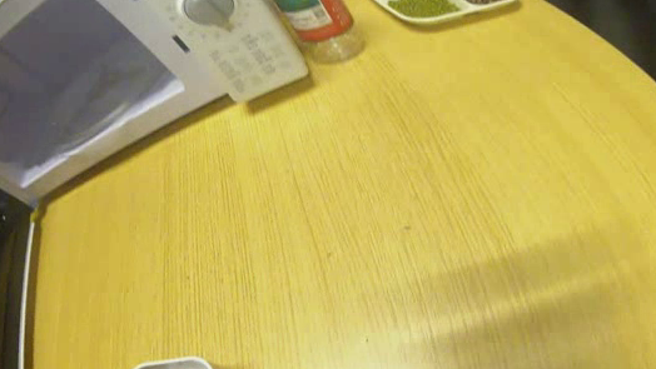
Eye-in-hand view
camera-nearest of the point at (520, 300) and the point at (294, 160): The point at (520, 300).
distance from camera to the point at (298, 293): 0.27 m.
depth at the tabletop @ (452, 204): 0.27 m.
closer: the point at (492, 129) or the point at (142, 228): The point at (492, 129).
